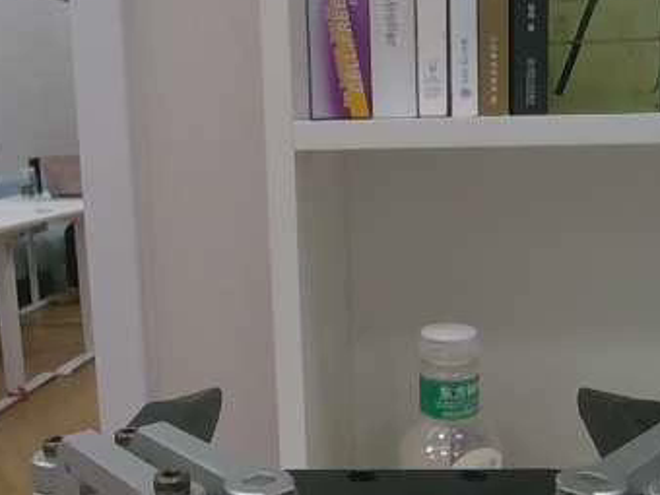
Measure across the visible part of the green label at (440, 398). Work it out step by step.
Real span ≈ 3.8 cm
Edge pixels: (420, 398), (478, 398)
Span in pixels = 478 − 420 = 58 px
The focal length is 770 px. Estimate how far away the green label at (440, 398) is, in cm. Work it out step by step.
Distance from the camera = focal length × real span ÷ span in pixels = 770 × 3.8 ÷ 58 = 50.4 cm
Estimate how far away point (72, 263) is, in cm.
468.2
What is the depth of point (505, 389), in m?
0.72
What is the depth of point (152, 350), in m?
0.77
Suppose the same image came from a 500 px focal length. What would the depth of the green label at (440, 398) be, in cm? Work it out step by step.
Distance from the camera = focal length × real span ÷ span in pixels = 500 × 3.8 ÷ 58 = 32.8 cm
